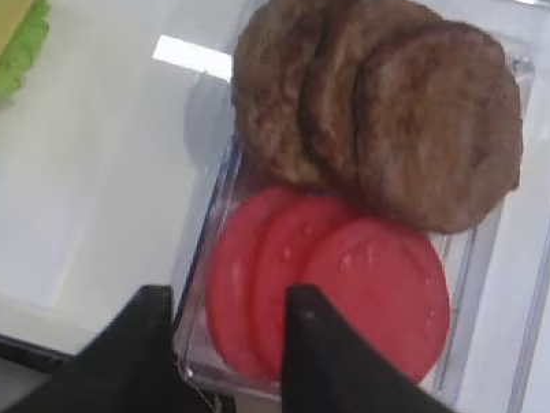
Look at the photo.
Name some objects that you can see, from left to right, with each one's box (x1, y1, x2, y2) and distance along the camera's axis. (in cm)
1. red tomato slice: [207, 187, 298, 379], 26.4 cm
2. red tomato slice: [252, 197, 357, 379], 27.4 cm
3. red tomato slice: [302, 217, 450, 383], 28.7 cm
4. brown burger patty: [354, 22, 523, 232], 27.5 cm

